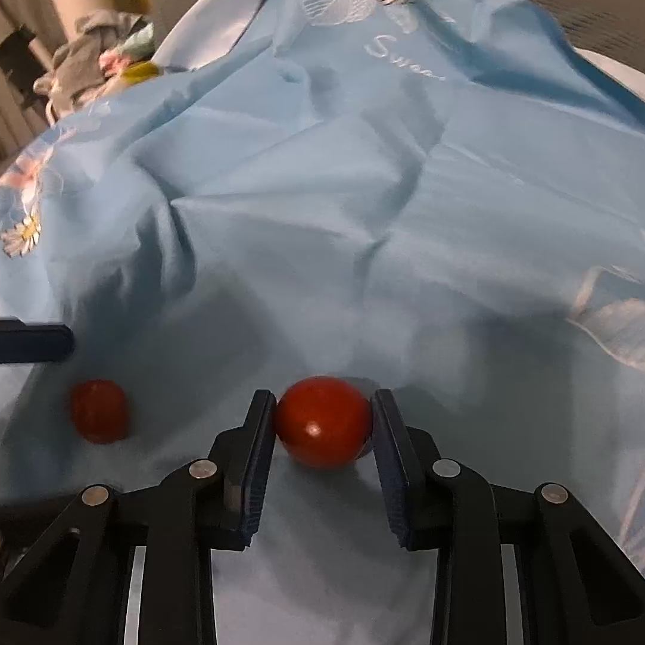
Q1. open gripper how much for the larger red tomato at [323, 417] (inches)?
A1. 1.2 in

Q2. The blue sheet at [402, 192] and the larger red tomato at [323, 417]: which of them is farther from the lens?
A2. the blue sheet

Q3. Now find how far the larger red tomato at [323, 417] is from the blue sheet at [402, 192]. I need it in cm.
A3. 11.6 cm

